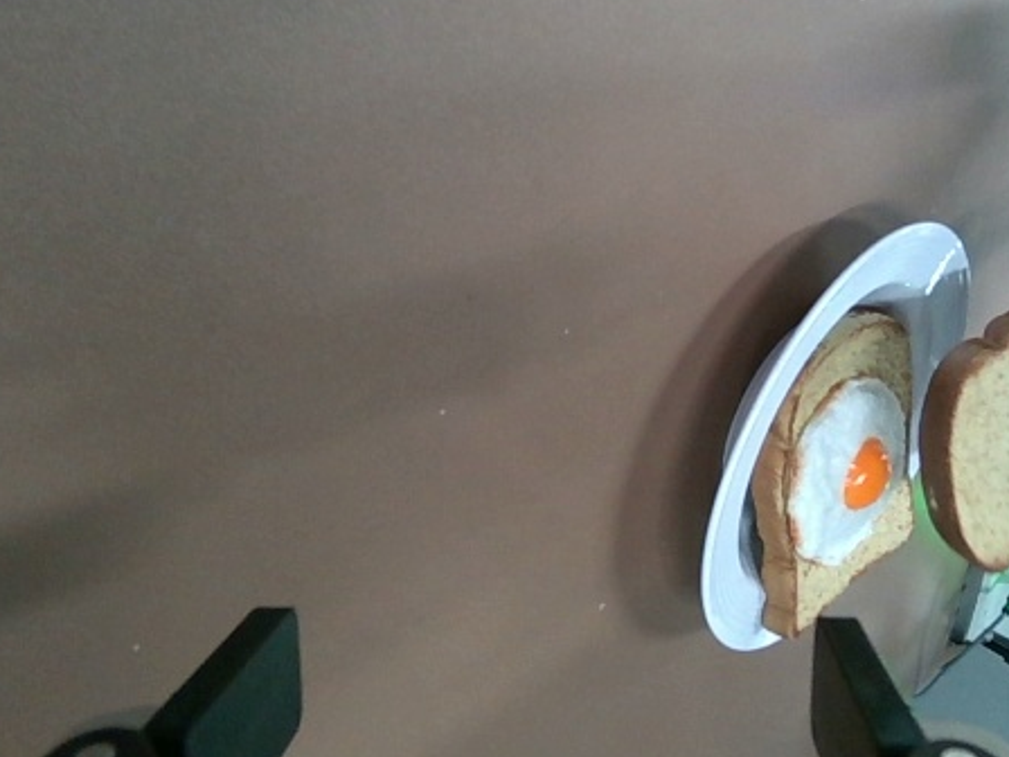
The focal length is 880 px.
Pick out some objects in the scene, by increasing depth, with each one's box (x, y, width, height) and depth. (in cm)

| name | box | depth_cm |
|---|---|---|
| white plate | [700, 223, 268, 428] | 40.4 |
| fried egg | [788, 379, 120, 186] | 40.6 |

